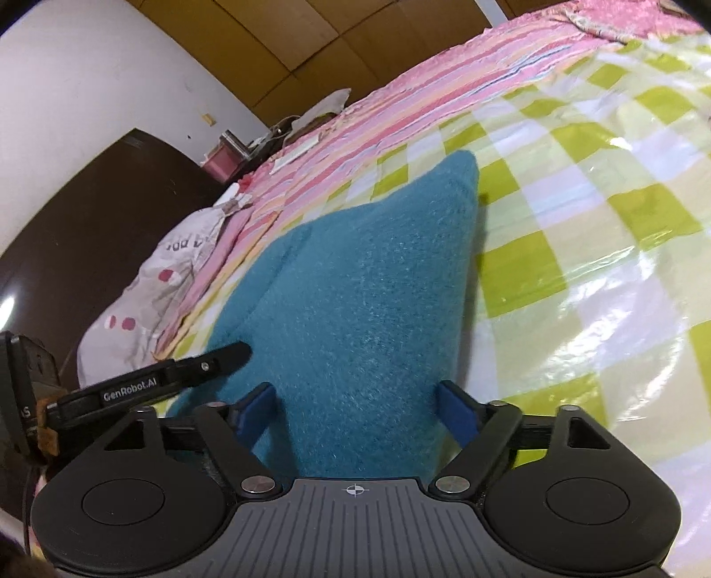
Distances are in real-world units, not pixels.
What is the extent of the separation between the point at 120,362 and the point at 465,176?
0.698 metres

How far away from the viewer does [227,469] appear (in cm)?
6.0

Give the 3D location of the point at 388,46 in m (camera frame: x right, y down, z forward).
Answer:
(0.193, -1.599, 1.566)

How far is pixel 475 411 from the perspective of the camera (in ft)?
0.309

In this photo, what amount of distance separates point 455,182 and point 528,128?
0.187m

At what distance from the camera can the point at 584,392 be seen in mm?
133

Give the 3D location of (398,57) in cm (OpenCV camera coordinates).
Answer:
(26.0, -154.6, 161.3)

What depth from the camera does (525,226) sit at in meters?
0.216

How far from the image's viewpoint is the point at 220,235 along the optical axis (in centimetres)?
84.4

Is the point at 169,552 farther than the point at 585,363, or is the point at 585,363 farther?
the point at 585,363

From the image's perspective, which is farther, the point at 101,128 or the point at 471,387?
the point at 101,128

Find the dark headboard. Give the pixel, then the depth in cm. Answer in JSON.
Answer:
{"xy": [89, 231], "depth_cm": 86.7}

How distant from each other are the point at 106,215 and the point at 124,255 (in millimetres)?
192

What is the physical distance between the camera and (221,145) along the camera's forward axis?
54.48 inches

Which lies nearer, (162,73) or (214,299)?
(214,299)

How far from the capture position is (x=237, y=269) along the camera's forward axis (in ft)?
2.197

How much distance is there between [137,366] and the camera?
1.839ft

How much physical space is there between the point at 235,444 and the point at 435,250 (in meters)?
0.144
